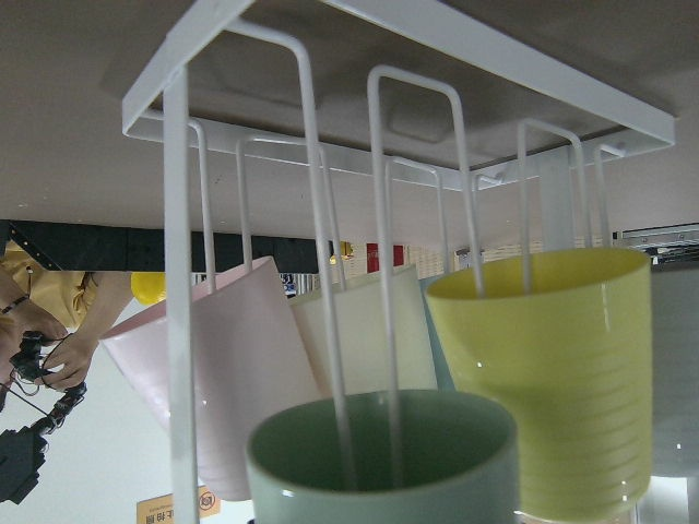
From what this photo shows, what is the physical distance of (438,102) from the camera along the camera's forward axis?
22.1cm

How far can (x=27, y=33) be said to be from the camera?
0.510 feet

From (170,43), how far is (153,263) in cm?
43.9

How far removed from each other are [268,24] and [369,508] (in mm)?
136

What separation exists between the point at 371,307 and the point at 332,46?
0.369 ft

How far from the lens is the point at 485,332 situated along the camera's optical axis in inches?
6.36

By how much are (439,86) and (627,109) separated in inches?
3.36

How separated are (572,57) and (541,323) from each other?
0.328 feet

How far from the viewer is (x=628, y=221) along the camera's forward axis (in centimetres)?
60.2

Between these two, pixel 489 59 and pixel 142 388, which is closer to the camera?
pixel 489 59

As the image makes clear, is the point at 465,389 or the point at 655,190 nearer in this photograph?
the point at 465,389

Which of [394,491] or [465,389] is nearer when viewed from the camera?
[394,491]

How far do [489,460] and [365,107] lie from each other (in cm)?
16.0

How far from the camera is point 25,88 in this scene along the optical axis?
0.195 metres

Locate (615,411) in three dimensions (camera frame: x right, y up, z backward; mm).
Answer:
(83, -46, -158)

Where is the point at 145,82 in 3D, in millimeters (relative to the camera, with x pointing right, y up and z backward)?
(-72, 65, -180)

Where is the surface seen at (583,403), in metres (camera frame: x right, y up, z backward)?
(0.072, -0.042, -0.156)

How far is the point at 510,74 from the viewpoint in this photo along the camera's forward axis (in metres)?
0.170

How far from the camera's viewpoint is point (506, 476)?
0.389 ft

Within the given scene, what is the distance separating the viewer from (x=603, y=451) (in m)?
0.158

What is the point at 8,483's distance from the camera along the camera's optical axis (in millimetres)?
937

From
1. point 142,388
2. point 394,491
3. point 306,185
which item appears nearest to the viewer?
point 394,491

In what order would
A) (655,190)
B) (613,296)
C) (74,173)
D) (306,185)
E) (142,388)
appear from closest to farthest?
(613,296) < (142,388) < (74,173) < (306,185) < (655,190)
